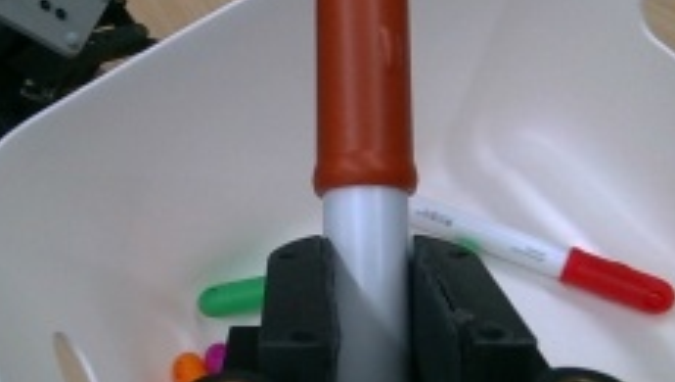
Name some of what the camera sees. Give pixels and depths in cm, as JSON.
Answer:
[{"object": "white bin", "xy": [515, 24], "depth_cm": 28.8}, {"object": "red-capped marker", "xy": [576, 262], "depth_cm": 27.9}, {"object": "dark red cap", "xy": [362, 54], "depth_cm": 10.6}, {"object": "green-capped marker", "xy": [233, 292], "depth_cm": 29.3}]

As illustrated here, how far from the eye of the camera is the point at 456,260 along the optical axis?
3.76 inches

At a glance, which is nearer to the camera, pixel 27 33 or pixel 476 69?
pixel 27 33

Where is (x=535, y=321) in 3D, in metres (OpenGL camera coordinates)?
(0.088, -0.059, -0.284)

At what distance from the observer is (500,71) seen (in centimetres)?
30.6

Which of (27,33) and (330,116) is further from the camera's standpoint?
(27,33)

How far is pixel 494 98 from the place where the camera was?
1.042 feet

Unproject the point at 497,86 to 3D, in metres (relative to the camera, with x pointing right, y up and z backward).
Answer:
(0.076, 0.049, -0.312)

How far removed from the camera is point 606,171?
306 mm

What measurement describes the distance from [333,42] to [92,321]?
0.176 m

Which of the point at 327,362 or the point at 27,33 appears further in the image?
the point at 27,33

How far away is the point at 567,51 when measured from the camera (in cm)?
28.7

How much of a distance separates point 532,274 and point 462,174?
0.064m

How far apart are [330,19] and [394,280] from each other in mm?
46

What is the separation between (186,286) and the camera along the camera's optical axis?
0.295 meters

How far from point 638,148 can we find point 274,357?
25.8cm

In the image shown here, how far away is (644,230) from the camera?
294mm

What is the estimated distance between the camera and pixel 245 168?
267mm
